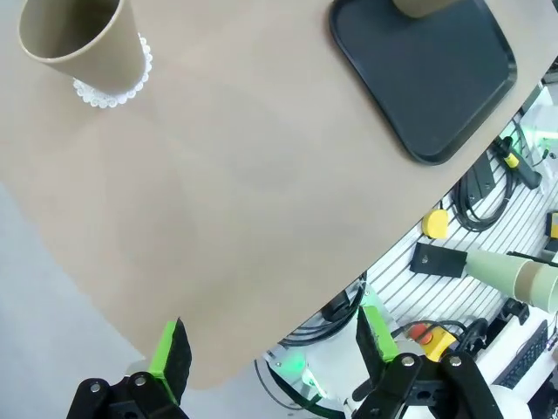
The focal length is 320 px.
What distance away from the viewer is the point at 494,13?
0.412 metres

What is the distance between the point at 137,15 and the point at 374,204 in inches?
14.33

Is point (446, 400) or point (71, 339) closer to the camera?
point (446, 400)

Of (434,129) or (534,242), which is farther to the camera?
(534,242)

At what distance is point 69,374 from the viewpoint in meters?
1.056

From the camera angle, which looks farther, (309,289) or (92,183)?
(309,289)

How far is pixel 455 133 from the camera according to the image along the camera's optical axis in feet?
1.308

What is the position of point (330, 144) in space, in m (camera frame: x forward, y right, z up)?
(0.357, 0.067, 0.083)

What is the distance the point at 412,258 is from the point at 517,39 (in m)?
0.519

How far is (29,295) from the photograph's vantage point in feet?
3.234

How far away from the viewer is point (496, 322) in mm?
648

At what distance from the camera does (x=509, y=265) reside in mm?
493

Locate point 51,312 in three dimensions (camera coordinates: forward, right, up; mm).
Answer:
(1018, -893, -387)

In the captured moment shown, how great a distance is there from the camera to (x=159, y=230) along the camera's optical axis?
1.061 ft

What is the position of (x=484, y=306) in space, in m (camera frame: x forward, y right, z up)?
(0.648, 0.528, -0.227)

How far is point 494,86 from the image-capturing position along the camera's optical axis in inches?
16.31

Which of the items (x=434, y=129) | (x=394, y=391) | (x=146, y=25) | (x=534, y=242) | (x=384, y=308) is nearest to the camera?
(x=394, y=391)

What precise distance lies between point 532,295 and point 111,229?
673 millimetres

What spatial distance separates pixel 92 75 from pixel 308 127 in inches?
9.13

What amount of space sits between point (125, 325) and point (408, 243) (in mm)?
496

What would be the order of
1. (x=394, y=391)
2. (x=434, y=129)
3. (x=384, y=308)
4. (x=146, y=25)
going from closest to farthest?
(x=394, y=391) → (x=146, y=25) → (x=434, y=129) → (x=384, y=308)

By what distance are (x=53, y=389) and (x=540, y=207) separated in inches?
77.67

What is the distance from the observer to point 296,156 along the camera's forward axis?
349 millimetres
